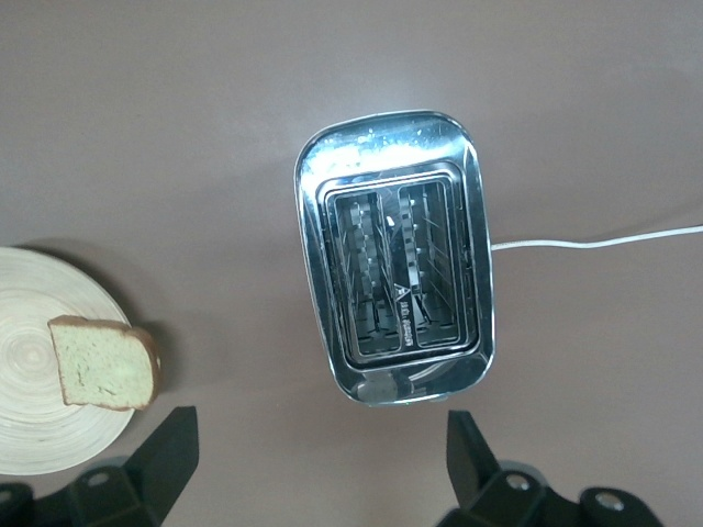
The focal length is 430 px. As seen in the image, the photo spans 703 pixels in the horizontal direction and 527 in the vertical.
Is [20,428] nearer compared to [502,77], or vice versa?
[502,77]

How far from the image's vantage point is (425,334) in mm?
387

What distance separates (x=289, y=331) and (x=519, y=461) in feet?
1.24

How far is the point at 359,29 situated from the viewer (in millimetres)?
484

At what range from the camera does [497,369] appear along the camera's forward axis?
573 mm

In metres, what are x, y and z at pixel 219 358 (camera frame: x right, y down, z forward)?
(-0.181, 0.125, 0.567)

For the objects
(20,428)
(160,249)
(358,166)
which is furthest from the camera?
(20,428)

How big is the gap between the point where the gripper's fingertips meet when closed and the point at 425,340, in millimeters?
229

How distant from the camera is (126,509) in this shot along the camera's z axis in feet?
0.31

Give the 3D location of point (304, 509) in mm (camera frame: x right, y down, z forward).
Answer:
(-72, 358, 617)

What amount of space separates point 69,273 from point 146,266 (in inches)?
3.33

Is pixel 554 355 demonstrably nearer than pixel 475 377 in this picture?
No

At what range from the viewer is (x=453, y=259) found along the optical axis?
36.9 centimetres

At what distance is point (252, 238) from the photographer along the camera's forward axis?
1.750 feet

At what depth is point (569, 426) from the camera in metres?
0.59

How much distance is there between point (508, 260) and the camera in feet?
1.77

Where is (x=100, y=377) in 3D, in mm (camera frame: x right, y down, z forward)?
(-313, 138, 521)

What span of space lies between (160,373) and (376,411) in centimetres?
29.7

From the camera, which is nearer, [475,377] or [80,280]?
[475,377]

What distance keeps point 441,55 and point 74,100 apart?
0.43 meters

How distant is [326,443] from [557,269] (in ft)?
1.28

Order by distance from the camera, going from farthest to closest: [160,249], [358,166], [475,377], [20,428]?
[20,428] > [160,249] > [475,377] > [358,166]

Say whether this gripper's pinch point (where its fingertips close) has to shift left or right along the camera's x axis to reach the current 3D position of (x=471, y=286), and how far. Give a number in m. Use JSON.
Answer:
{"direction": "right", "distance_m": 0.113}

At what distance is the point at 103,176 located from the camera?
0.52m

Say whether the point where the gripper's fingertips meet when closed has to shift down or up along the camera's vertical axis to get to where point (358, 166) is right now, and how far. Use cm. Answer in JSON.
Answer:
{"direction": "up", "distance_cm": 13.8}

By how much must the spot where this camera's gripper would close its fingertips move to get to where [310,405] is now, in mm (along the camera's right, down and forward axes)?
(-49, 133, 418)

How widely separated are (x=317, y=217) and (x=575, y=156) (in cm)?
35.5
